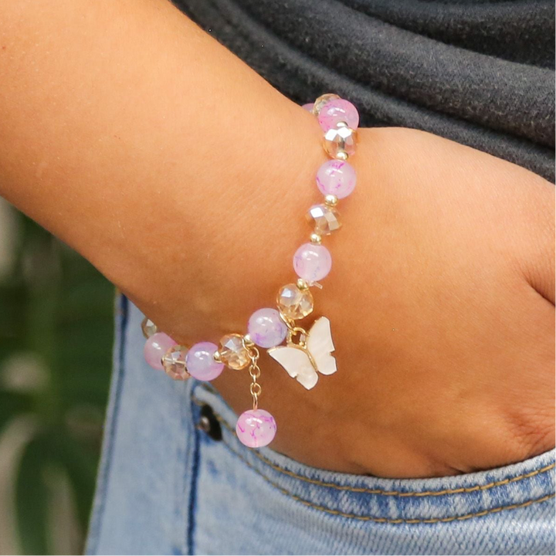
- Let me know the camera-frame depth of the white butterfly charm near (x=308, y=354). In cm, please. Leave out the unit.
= 18.2
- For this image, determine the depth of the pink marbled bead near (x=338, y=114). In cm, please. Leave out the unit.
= 18.7
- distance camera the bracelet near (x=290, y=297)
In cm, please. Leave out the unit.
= 18.2
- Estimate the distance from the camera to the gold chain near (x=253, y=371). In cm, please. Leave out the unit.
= 19.0
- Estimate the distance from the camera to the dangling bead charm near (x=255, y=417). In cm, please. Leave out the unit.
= 18.8
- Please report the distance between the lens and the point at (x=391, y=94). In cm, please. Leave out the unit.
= 20.5
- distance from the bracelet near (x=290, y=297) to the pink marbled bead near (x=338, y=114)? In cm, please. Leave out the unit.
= 3.9
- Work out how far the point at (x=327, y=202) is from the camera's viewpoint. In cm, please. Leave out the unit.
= 17.9
